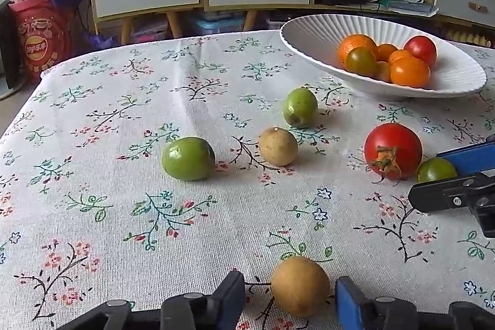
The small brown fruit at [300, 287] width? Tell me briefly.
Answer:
Roughly 27 millimeters.
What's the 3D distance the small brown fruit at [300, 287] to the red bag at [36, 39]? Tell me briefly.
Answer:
Best guess: 1333 millimeters.
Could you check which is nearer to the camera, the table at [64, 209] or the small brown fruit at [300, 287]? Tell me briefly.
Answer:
Pretty sure it's the small brown fruit.
